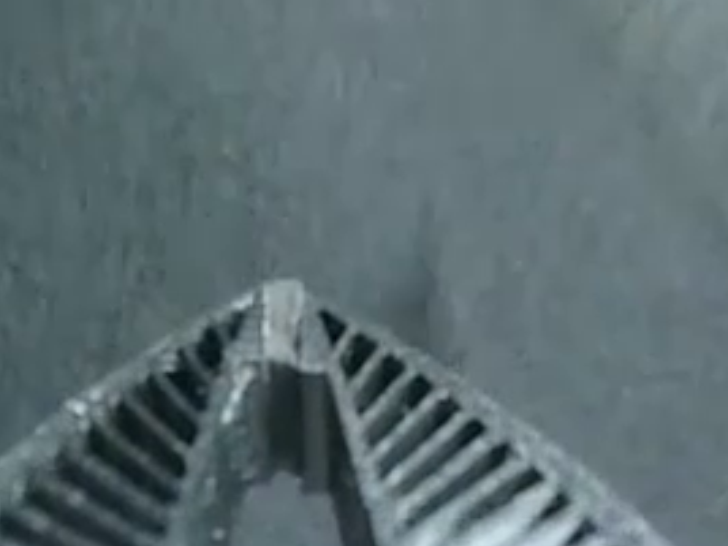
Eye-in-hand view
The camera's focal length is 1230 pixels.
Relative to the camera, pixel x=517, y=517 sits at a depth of 9.7 cm.
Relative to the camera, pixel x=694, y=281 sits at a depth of 17.3 cm.
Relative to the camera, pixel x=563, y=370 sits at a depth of 16.8 cm.
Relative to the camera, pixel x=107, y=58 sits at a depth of 16.7 cm.
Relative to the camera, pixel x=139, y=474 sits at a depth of 10.3 cm.
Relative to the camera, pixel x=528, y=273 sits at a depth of 17.0 cm.
